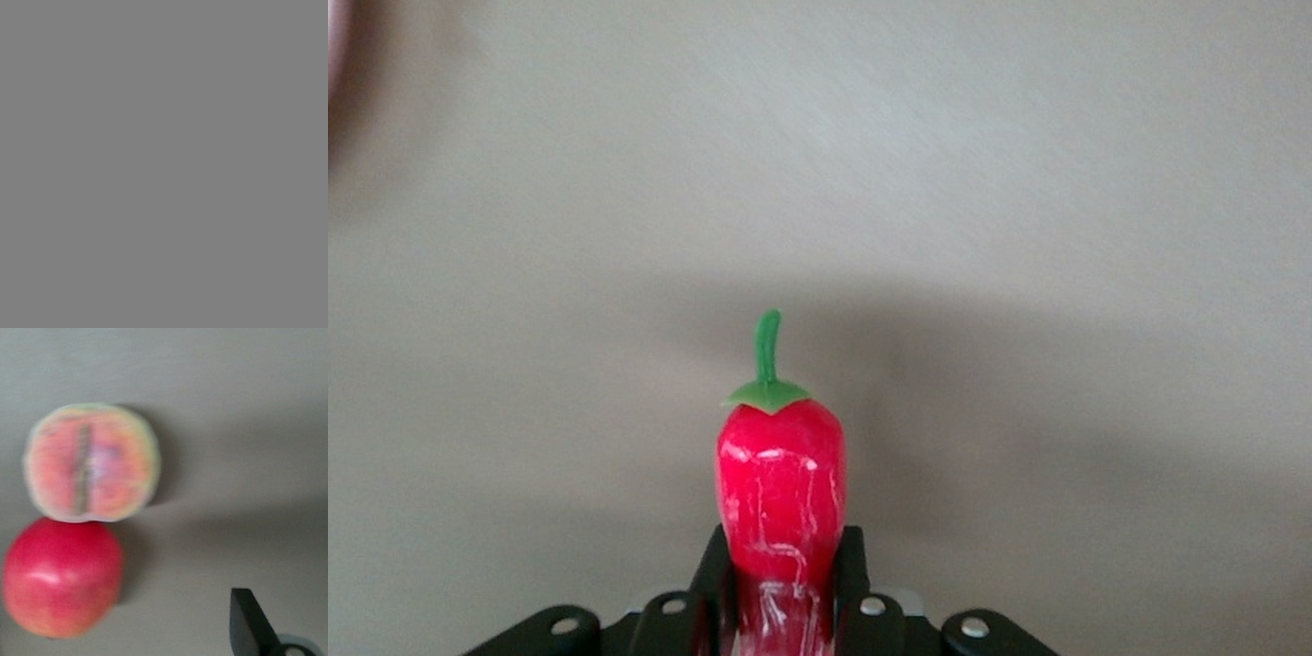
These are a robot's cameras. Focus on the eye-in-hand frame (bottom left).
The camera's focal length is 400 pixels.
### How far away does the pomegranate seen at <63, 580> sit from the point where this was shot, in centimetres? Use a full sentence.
The pomegranate seen at <63, 580> sits 22.8 cm from the camera.

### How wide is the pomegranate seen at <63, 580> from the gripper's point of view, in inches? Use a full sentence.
The real width of the pomegranate seen at <63, 580> is roughly 2.9 in.

